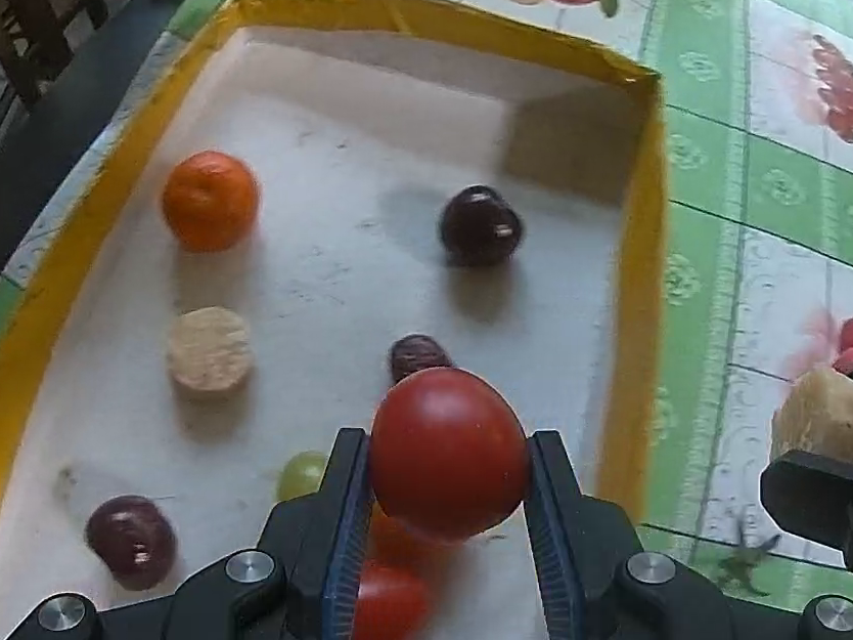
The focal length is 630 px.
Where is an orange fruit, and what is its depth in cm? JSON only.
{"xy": [211, 194], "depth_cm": 20.2}
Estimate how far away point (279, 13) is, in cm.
24.8
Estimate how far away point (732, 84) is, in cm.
29.5
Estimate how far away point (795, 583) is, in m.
0.187
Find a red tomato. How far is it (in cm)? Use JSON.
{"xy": [450, 448], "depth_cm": 10.6}
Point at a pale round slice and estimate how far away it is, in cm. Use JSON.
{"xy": [211, 359], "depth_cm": 19.6}
